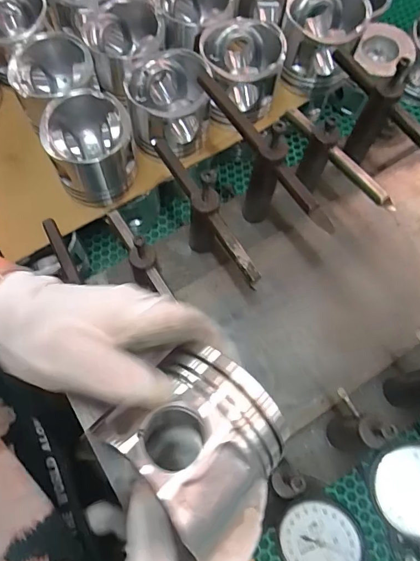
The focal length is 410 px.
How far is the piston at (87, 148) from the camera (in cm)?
41.4
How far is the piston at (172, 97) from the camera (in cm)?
41.8
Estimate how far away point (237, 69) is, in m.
0.398
